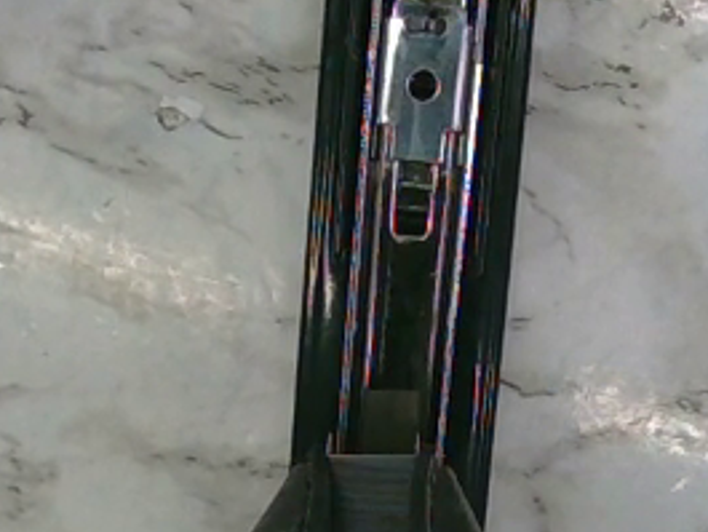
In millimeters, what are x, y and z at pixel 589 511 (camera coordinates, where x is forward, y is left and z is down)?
(186, -43, 45)

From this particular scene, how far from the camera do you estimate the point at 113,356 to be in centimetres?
18.6

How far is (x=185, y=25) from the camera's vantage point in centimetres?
17.2

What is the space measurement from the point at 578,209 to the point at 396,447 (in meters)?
0.051

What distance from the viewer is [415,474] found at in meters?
0.139

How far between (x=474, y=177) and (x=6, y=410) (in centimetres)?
9.5

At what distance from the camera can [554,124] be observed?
0.560 ft

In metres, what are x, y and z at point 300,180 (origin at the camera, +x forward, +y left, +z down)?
(0.176, 0.009, -0.014)

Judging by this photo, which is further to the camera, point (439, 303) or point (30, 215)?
point (30, 215)

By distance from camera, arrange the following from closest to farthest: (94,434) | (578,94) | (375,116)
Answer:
(375,116) → (578,94) → (94,434)

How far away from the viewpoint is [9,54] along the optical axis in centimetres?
17.5

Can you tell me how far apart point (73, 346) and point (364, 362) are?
2.32 inches

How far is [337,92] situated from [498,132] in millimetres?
24

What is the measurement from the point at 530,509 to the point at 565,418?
19 millimetres

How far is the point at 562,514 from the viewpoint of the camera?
0.611 ft

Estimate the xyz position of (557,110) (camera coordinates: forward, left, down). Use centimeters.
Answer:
(17.0, -3.3, -2.5)

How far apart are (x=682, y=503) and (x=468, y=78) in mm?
89

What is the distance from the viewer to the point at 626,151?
0.171m

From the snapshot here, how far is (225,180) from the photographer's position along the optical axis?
0.177 m

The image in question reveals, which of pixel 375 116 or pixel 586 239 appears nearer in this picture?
pixel 375 116

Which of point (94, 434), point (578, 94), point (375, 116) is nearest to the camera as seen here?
point (375, 116)

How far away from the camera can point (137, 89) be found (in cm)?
17.5
